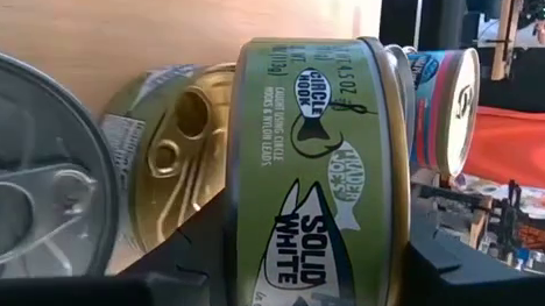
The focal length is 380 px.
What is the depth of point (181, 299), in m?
0.042
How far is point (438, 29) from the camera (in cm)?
246.8
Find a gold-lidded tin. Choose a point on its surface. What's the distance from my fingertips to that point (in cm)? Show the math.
Where the fingertips would meet: at (302, 197), depth ≈ 10.9 cm
Gold-lidded tin: at (319, 156), depth ≈ 7.8 cm
Ahead = object depth - fingertip depth = 7.8 - 10.9 = -3.1 cm
Right of the fingertips ≈ 0.1 cm
Down from the fingertips ≈ -1.4 cm
Distance = √(ahead² + right² + down²) = √((-3.1)² + 0.1² + (-1.4)²) = 3.4 cm
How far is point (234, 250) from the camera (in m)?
0.072
